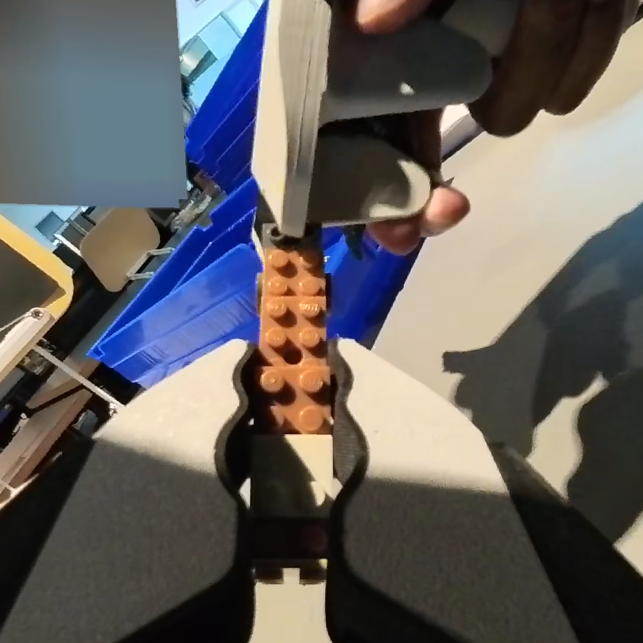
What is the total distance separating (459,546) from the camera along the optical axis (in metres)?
0.07

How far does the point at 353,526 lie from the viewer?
0.246 feet

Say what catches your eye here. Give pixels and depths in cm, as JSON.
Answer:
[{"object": "orange brick model", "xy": [293, 318], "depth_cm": 13.4}]

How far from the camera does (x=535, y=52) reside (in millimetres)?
191

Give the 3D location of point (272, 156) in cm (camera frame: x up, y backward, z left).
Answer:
(4.0, -14.7, 1.3)

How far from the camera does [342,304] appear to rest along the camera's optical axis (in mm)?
361

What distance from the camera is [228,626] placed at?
6.7cm

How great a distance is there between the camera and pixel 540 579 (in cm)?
6.8

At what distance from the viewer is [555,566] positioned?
7.0cm

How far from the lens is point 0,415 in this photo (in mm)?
3329
